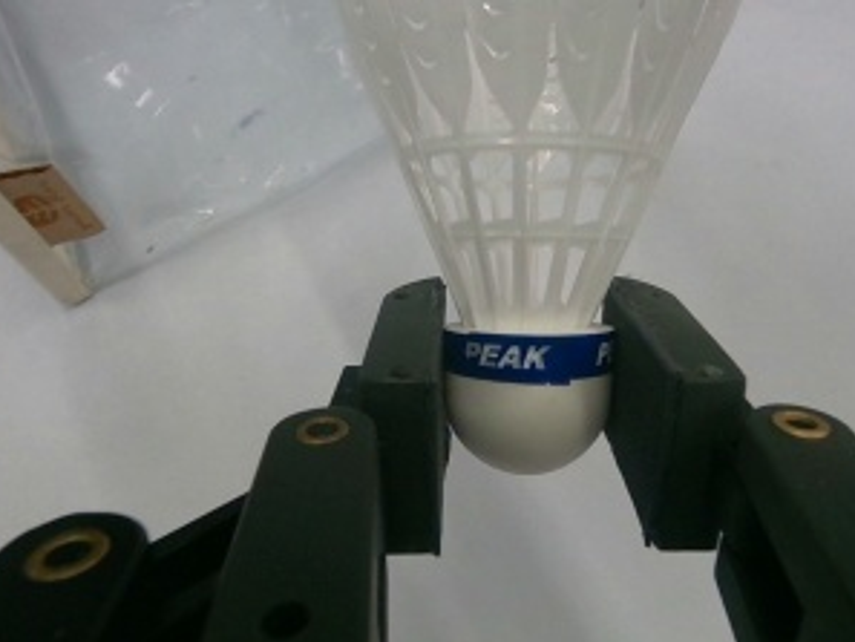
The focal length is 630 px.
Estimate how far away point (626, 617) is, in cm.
17.8
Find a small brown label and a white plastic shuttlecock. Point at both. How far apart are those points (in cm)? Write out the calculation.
Small brown label: at (38, 191), depth ~ 18.4 cm
White plastic shuttlecock: at (534, 93), depth ~ 8.2 cm
Difference in the image plane ~ 13.8 cm
Depth difference = 18.4 - 8.2 = 10.2 cm
Distance = sqrt(difference in the image plane**2 + depth difference**2) = sqrt(13.8**2 + 10.2**2) = 17.2 cm
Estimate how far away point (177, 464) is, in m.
0.204
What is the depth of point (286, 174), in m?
0.235
